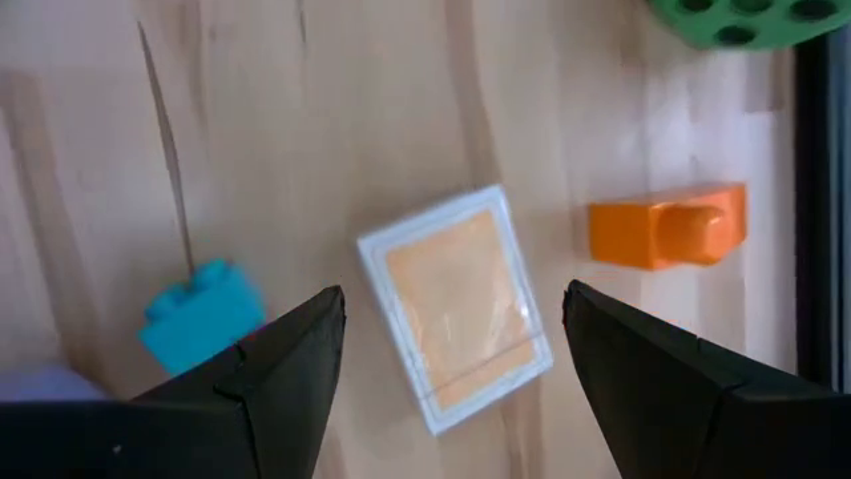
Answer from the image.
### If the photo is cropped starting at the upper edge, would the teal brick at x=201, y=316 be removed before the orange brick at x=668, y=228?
No.

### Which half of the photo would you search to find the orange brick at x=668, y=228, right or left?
Right.

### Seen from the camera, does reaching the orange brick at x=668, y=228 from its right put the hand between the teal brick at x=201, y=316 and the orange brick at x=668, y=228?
No.

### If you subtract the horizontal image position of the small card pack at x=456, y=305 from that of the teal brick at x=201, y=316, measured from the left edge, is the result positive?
No.

